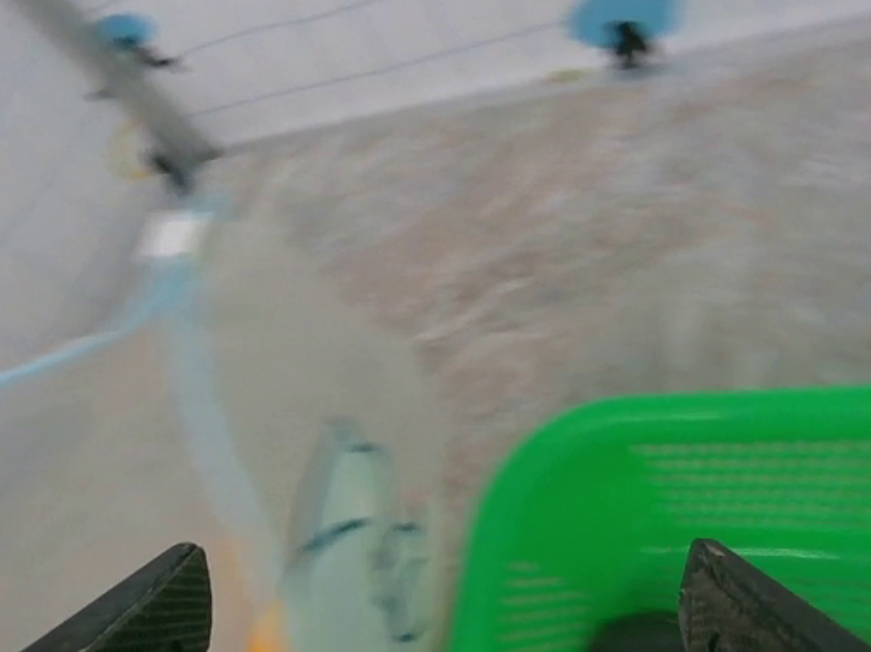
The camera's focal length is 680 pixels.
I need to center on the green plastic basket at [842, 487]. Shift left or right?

Right.

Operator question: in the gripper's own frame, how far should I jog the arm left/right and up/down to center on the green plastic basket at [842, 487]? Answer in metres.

0.165 meters to the right; 0.103 meters down.

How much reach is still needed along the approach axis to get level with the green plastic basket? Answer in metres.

0.149 meters.

